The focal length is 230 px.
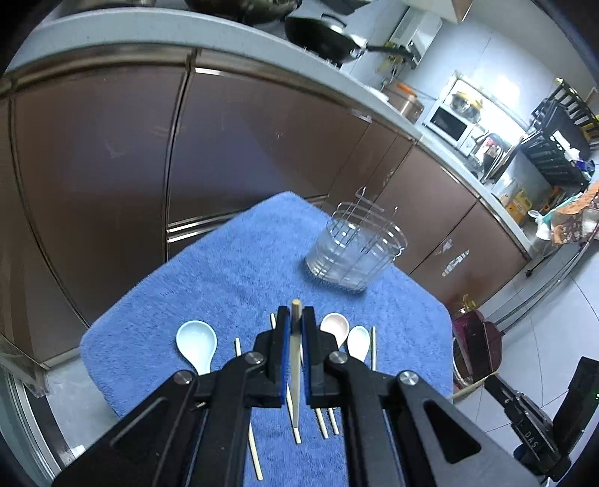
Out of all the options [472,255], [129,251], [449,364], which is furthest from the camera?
[472,255]

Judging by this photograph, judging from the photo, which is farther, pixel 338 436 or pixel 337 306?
pixel 337 306

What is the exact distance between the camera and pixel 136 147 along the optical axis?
242 mm

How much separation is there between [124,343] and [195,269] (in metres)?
0.158

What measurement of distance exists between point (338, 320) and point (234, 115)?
0.376m

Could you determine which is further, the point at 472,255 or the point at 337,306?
the point at 472,255

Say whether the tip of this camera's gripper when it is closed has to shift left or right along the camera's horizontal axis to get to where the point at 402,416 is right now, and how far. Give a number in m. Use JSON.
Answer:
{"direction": "right", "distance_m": 0.033}

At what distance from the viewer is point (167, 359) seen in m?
0.224

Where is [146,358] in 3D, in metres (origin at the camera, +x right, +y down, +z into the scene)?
(-0.181, 0.128, 0.211)

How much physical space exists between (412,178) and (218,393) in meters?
1.301

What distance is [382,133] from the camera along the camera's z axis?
704 mm

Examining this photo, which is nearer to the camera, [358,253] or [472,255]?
[358,253]

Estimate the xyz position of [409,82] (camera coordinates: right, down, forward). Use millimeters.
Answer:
(873, -1315, 1258)

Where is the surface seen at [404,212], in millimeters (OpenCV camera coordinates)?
(609, -221, 1182)

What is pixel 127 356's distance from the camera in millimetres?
199

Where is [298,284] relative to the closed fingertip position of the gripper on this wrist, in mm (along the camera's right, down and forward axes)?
(4, 22, 267)

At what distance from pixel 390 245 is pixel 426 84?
1.715 metres

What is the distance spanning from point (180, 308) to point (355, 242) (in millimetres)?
281

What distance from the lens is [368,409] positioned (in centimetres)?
5.2

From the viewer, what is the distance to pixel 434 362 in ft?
1.280

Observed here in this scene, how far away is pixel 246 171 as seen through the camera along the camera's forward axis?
44.8 cm

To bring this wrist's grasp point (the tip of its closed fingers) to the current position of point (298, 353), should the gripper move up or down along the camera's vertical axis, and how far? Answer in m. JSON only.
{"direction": "down", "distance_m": 0.022}

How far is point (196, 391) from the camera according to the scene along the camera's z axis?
0.198ft

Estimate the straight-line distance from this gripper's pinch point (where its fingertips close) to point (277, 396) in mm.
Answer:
69

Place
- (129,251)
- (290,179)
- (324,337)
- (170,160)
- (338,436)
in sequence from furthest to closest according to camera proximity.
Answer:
(290,179) > (129,251) > (170,160) > (338,436) > (324,337)

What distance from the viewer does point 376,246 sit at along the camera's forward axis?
0.367 metres

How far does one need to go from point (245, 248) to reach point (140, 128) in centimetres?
26.8
